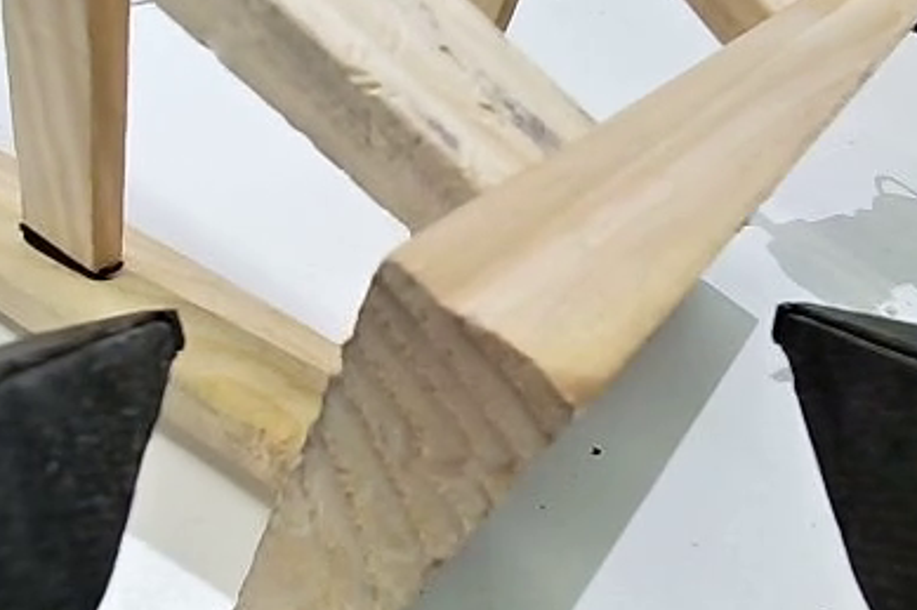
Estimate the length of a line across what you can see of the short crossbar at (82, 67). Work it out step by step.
Real span ≈ 2.7 cm
Opposite edges: (9, 73), (129, 64)
Span in pixels = √((129 - 9)² + (73 - 64)²) = 120 px
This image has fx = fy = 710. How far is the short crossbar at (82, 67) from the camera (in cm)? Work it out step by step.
Distance from the camera = focal length · real span / span in pixels = 710 · 2.7 / 120 = 16.0 cm
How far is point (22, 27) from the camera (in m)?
0.155
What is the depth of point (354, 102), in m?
0.104
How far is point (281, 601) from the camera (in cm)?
13.0
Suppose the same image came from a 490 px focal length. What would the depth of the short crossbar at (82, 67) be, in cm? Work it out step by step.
Distance from the camera = focal length · real span / span in pixels = 490 · 2.7 / 120 = 11.0 cm
